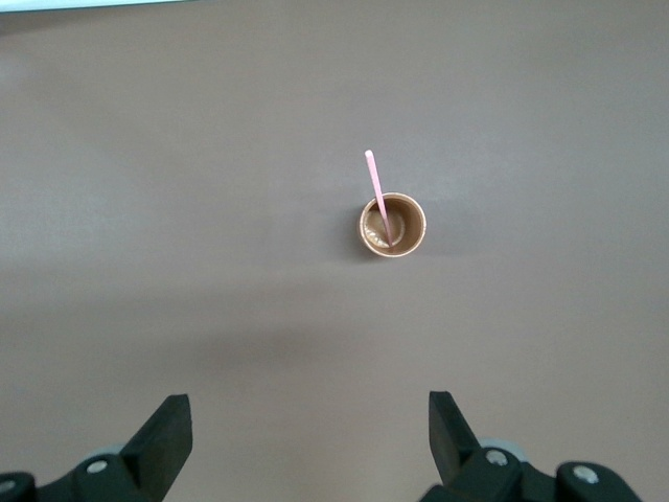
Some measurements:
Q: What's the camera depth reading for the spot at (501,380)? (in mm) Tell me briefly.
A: Approximately 635 millimetres.
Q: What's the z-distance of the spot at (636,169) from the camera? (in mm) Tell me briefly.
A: Maybe 610 millimetres.
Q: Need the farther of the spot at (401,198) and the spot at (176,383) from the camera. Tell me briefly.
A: It's the spot at (176,383).
